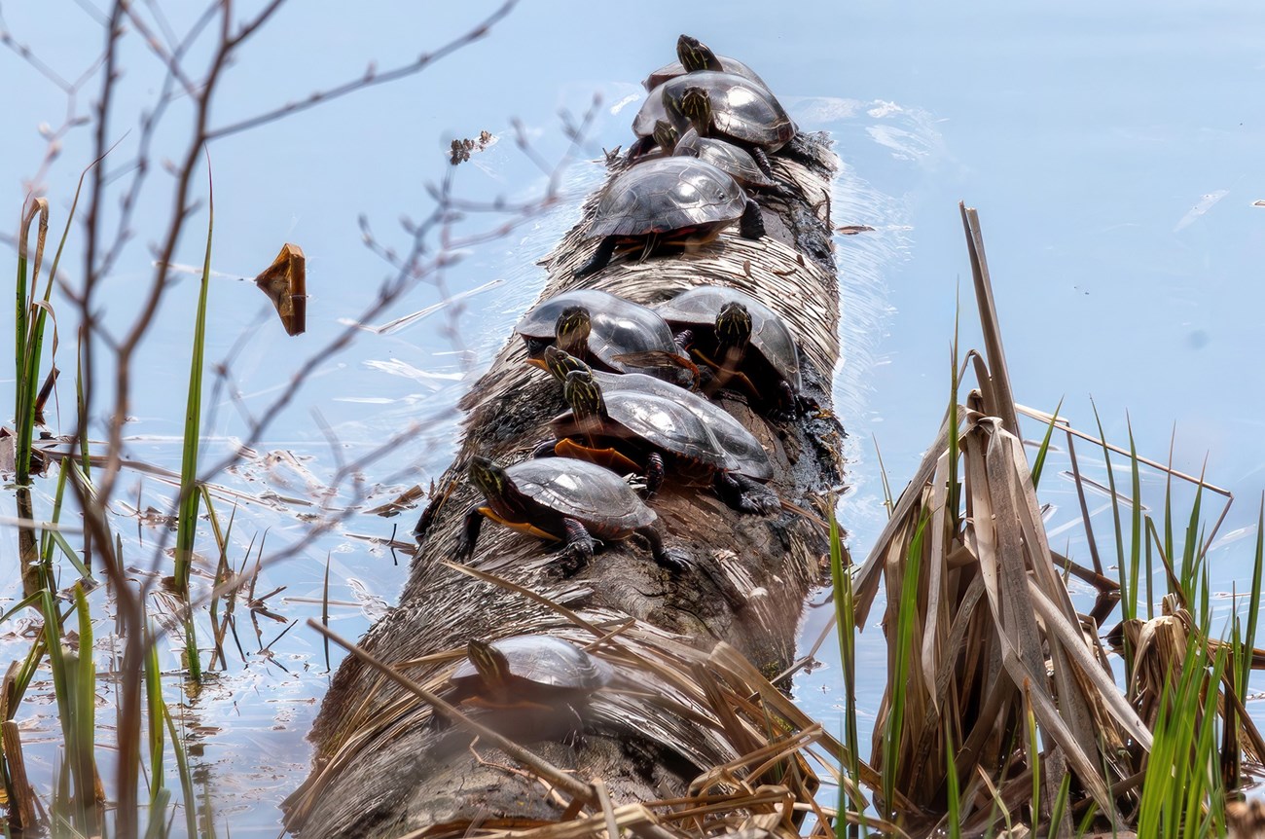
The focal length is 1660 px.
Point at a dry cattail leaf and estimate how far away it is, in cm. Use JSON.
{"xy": [287, 287], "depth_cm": 147.9}
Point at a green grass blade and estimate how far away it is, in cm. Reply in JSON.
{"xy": [194, 441], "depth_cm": 97.3}
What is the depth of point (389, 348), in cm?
180.6
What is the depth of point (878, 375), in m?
1.717
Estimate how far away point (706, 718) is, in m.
0.940
